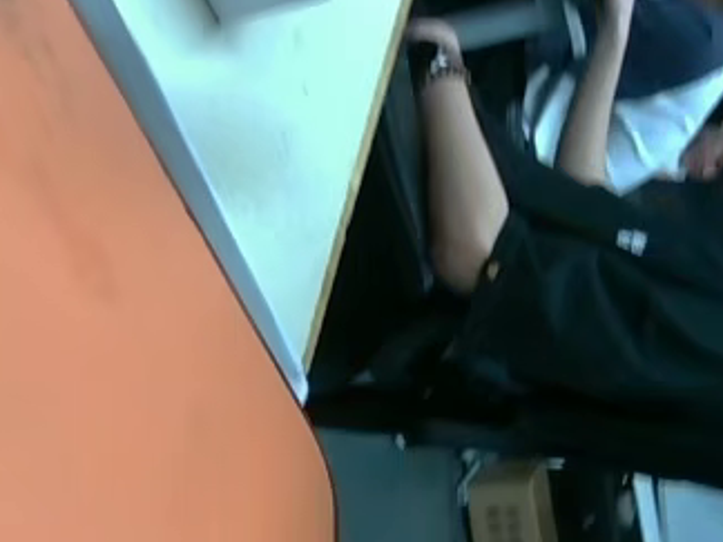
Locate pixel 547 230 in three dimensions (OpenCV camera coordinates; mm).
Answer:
(189, -40, 905)

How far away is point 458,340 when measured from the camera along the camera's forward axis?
84.9 centimetres

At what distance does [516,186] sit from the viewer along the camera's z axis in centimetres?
91.0

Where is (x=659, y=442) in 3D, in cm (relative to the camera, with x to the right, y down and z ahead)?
(28.9, 16.8, 84.7)

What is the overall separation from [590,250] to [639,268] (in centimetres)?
5.5

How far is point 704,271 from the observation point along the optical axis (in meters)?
0.893

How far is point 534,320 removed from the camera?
2.795 feet

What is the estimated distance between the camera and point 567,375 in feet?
2.763

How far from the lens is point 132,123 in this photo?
0.547ft

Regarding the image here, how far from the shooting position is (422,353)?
857 millimetres

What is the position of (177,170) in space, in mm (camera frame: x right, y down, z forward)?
(-38, -21, 183)

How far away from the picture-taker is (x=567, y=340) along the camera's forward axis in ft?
2.779

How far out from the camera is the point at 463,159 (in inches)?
33.94
